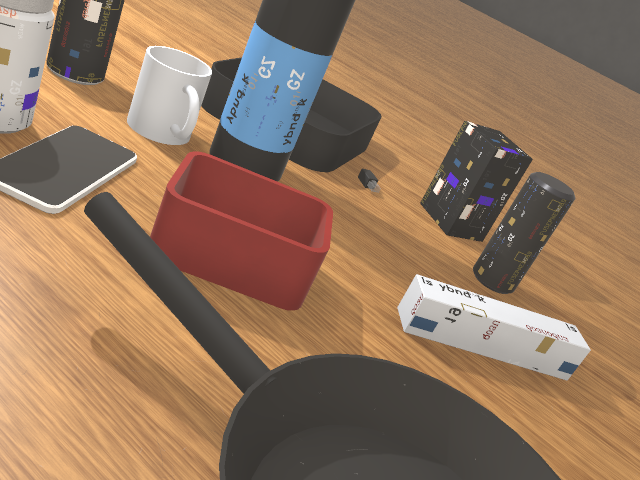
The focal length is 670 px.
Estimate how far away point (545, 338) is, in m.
0.61
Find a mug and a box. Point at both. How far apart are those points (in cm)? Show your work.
Mug: at (168, 95), depth ≈ 70.0 cm
Box: at (474, 181), depth ≈ 79.6 cm
Offset in the image plane ≈ 35.4 cm
Depth offset = 79.6 - 70.0 = 9.6 cm
Distance = sqrt(offset in the image plane^2 + depth offset^2) = sqrt(35.4^2 + 9.6^2) = 36.7 cm
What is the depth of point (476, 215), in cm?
82.4
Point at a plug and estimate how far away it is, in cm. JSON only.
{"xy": [369, 180], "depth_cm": 84.8}
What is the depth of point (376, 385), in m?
0.47
